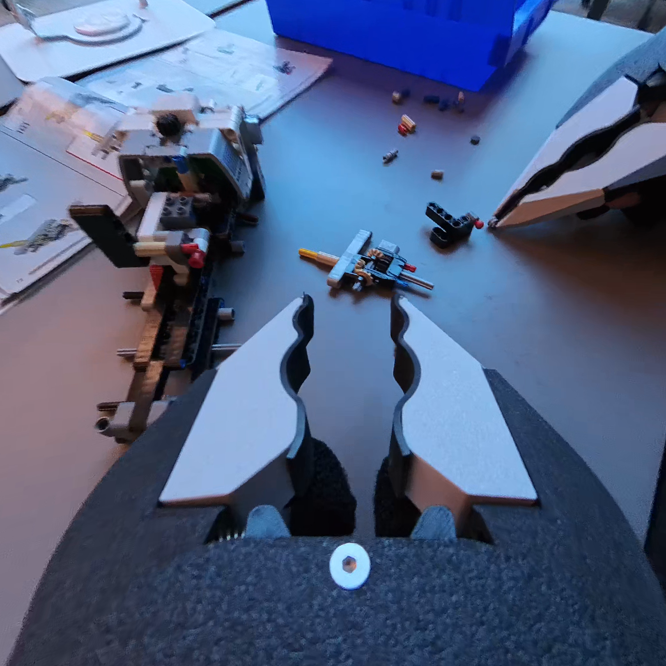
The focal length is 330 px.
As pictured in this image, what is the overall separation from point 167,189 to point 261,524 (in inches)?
9.07

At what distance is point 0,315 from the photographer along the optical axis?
0.22 metres

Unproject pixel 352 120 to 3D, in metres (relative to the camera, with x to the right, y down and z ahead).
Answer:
(0.020, -0.202, 0.317)

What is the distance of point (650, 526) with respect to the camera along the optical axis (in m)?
0.14

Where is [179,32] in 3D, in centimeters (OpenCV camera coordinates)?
(-18.2, -36.0, 41.6)

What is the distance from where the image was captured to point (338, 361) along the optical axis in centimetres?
19.3

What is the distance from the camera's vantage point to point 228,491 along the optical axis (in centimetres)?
6.5

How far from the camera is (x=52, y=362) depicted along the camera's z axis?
20.4 centimetres

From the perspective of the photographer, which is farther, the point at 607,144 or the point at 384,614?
the point at 607,144

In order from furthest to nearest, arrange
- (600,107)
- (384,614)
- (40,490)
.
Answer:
1. (600,107)
2. (40,490)
3. (384,614)

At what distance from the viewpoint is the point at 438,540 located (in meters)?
0.05

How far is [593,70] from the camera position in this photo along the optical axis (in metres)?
0.35

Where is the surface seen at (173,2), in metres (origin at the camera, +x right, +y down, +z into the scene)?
(-0.208, -0.438, 0.461)

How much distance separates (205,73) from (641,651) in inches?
19.14

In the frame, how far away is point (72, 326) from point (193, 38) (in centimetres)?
39.7

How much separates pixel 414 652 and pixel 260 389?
0.06 meters

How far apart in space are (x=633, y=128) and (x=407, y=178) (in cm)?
14.4

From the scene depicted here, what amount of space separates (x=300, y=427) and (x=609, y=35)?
1.994 ft

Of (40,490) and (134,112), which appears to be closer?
(40,490)

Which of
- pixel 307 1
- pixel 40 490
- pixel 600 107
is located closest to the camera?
pixel 40 490

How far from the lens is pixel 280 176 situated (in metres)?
0.28

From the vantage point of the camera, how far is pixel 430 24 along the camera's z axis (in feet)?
1.01

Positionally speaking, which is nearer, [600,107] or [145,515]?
[145,515]
